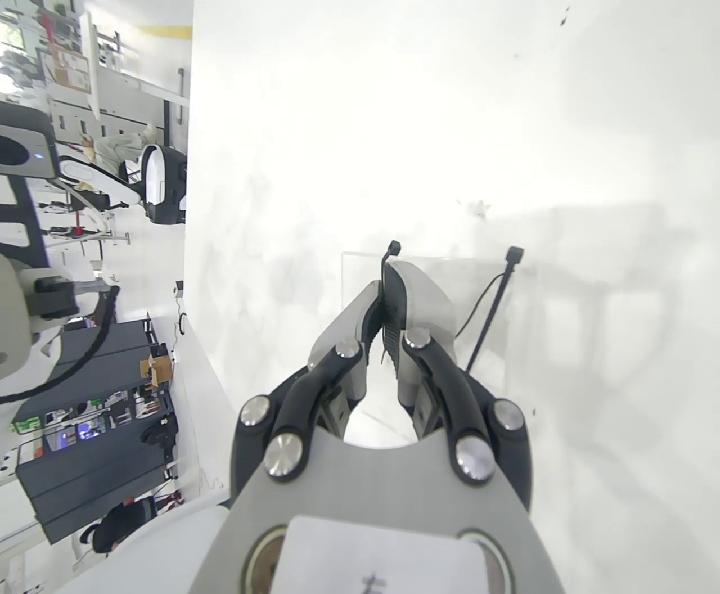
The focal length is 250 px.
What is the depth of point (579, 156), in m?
0.104
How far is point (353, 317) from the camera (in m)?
0.101
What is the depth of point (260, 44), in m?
0.260
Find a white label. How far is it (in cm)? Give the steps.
Position in the image: (326, 556)
Opposite edges: (280, 555), (483, 555)
Size in the image = 483 − 280 = 203 px
Actual size ≈ 3.8 cm
Depth = focal length × actual size / size in the image = 250 × 3.8 / 203 = 4.7 cm
